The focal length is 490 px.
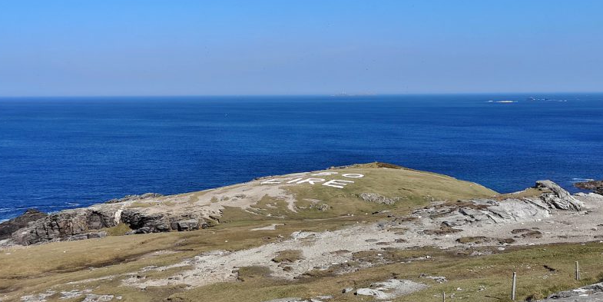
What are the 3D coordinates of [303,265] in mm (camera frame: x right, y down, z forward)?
(223, 12208, 52101)

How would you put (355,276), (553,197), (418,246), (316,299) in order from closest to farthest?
1. (316,299)
2. (355,276)
3. (418,246)
4. (553,197)

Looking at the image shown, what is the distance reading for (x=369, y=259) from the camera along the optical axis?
176 ft

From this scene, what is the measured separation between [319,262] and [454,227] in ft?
70.5

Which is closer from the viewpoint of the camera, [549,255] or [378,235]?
[549,255]

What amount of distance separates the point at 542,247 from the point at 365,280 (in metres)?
21.7

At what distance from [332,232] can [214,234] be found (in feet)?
53.8

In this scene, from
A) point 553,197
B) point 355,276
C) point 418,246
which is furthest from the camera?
point 553,197

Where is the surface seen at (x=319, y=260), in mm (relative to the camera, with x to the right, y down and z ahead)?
(1989, 12040, 53606)

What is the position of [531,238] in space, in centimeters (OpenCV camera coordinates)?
(2704, 1036, 5865)

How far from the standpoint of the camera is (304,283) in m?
46.2

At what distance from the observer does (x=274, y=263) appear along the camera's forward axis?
5324 cm

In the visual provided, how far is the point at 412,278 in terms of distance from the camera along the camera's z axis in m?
44.0

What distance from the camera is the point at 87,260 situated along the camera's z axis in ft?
192

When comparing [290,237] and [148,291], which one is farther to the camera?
[290,237]

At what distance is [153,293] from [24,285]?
15.7 meters

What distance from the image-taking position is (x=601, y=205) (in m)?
72.6

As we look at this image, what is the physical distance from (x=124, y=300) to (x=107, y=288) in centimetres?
458

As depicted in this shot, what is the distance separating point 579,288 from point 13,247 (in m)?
73.6

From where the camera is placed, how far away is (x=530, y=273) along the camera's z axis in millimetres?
41894

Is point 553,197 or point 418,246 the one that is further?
point 553,197

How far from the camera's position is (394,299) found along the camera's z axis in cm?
3825

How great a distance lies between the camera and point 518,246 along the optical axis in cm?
5532
